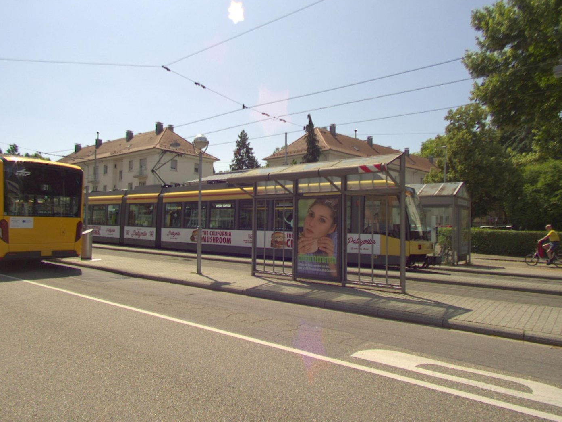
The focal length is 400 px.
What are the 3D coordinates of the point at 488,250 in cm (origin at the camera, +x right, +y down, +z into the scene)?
(1154, 216, 2377)

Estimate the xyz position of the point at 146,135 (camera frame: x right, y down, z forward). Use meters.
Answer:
(-19.95, -10.84, 57.76)

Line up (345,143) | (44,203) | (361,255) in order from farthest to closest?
(345,143) > (44,203) > (361,255)

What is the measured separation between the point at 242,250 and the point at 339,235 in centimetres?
823

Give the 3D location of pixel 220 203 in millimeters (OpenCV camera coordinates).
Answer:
(-2711, -297, 17747)

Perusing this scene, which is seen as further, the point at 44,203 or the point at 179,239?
the point at 179,239

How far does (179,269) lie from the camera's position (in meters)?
12.4

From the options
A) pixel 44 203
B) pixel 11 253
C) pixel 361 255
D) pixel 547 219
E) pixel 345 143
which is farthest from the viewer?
pixel 345 143

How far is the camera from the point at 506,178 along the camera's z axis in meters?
41.0

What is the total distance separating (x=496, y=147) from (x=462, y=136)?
357 cm

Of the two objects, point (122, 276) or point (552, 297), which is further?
point (122, 276)

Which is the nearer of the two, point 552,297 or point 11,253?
point 552,297

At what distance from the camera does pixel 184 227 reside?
1904 cm

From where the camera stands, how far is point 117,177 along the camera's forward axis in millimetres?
54465

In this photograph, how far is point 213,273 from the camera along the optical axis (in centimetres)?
1126

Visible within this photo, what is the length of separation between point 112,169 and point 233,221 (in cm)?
4056

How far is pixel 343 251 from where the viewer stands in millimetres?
8874

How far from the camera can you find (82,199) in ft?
40.2

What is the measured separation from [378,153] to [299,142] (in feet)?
47.5

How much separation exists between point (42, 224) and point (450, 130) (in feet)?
138

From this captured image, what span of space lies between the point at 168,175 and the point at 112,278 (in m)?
40.7

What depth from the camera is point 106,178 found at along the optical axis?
181 ft

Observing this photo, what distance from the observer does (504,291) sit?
32.6 feet
